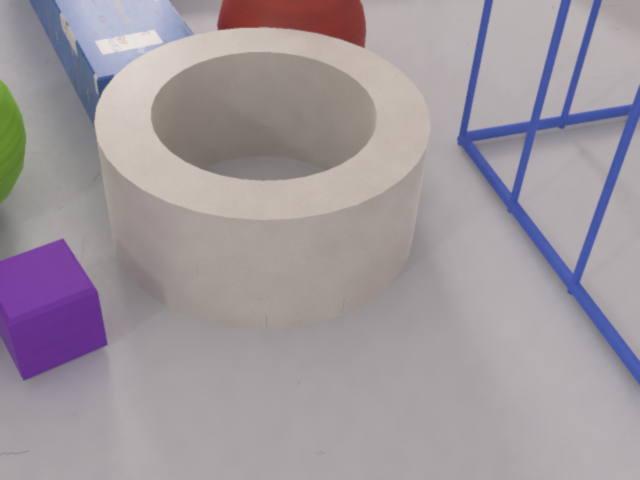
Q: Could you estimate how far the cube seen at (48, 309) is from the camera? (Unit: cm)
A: About 24.8 centimetres.
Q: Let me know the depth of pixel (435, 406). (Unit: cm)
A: About 26.1 centimetres from the camera.
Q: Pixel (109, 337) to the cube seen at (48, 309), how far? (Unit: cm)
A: That's roughly 3.1 centimetres.
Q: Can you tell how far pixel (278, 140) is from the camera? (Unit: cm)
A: Close to 34.4 centimetres.
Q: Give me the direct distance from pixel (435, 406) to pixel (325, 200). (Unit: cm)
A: roughly 7.1 centimetres
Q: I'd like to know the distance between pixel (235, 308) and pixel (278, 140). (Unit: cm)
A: 9.4 centimetres
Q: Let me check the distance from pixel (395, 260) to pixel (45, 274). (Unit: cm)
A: Straight line: 11.4 centimetres.
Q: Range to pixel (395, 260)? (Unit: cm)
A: I'd say 29.3 centimetres.
